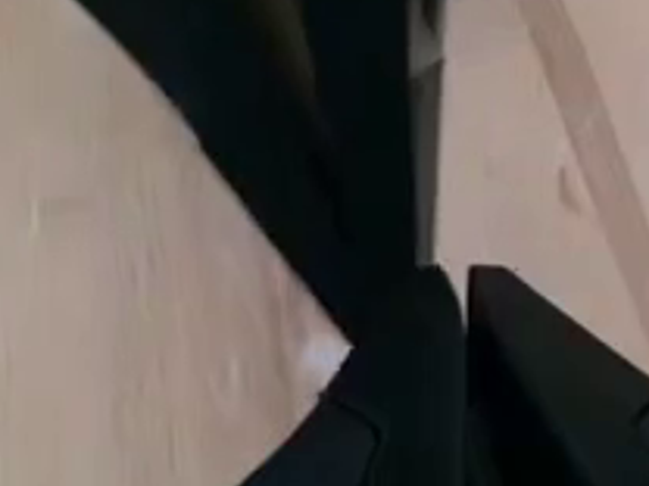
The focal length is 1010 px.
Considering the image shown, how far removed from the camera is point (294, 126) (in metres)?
0.12

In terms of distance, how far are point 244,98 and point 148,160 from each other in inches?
9.28

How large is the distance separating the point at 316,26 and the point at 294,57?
0.01m

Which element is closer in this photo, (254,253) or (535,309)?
(535,309)

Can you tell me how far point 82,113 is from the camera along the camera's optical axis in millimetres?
364

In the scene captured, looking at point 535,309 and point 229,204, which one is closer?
point 535,309

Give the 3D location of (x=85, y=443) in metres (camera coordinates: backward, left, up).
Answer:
(-0.313, 0.071, -0.059)

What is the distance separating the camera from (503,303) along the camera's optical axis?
95 mm

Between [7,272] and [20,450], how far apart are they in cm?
6.0

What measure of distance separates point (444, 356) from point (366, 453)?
0.057 ft

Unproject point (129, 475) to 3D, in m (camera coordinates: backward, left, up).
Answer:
(-0.306, 0.057, -0.067)

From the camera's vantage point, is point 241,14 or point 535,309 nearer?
point 535,309

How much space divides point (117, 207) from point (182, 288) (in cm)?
4.0

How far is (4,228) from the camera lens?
0.35m

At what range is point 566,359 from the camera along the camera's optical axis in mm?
82

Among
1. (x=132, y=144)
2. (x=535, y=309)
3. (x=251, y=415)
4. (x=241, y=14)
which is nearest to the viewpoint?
(x=535, y=309)

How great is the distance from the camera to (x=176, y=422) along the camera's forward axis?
310mm

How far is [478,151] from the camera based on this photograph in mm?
328

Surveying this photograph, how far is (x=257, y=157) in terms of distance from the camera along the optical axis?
0.12 meters

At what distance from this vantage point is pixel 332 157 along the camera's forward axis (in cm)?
12.3

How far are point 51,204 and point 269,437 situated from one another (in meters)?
0.12

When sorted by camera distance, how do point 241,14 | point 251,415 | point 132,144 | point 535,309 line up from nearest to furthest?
point 535,309
point 241,14
point 251,415
point 132,144

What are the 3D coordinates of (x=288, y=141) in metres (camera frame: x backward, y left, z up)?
(-0.122, 0.004, 0.012)
